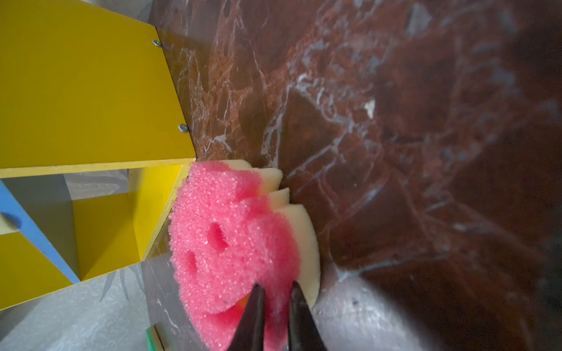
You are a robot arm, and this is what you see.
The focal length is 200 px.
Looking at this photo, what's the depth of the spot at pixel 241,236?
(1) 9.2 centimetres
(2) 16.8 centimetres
1

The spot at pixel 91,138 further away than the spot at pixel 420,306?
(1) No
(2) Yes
2

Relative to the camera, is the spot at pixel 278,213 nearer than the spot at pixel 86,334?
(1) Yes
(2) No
1

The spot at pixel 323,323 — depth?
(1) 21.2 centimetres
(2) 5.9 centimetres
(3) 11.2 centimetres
3

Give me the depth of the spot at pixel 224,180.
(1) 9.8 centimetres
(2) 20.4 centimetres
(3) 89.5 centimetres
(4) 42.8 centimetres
1

